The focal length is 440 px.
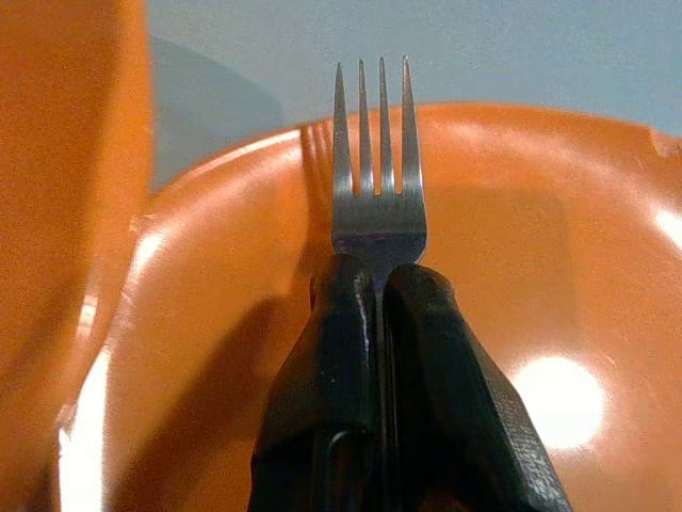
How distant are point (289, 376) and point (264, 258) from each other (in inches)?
2.11

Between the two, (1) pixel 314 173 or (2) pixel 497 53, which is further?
(2) pixel 497 53

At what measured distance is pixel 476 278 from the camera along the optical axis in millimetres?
120

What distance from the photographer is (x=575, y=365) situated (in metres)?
0.11

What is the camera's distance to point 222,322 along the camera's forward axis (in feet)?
0.35

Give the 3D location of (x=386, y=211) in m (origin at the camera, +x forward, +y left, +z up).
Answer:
(0.114, -0.011, 0.011)

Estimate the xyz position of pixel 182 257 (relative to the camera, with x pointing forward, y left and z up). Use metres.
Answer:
(0.111, 0.042, -0.001)

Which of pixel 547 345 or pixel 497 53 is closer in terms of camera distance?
pixel 547 345

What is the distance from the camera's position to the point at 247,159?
0.12 meters

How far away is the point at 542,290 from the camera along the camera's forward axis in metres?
0.12

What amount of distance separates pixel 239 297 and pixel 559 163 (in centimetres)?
10.7

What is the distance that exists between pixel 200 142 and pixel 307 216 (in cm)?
4.4

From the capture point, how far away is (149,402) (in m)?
0.10

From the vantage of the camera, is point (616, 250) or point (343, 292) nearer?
point (343, 292)

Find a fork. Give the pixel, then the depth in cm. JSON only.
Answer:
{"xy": [378, 219], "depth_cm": 11.3}

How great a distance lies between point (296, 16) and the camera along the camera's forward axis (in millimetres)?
180

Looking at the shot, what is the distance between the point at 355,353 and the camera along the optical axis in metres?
0.07

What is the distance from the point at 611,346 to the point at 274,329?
0.291ft
